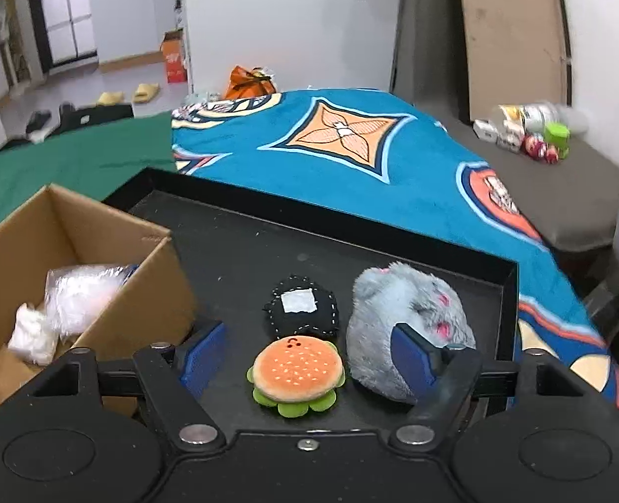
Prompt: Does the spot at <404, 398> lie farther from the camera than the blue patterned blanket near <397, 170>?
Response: No.

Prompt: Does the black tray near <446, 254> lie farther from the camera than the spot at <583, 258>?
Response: No.

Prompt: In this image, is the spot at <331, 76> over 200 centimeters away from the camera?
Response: No.

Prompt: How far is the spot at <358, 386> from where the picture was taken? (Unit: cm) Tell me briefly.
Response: Seen from the camera, the spot at <358, 386> lies at a depth of 24.1 centimeters.

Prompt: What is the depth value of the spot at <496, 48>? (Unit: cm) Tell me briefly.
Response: The distance from the camera to the spot at <496, 48> is 58.6 centimeters.

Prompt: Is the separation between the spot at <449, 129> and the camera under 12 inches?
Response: No.

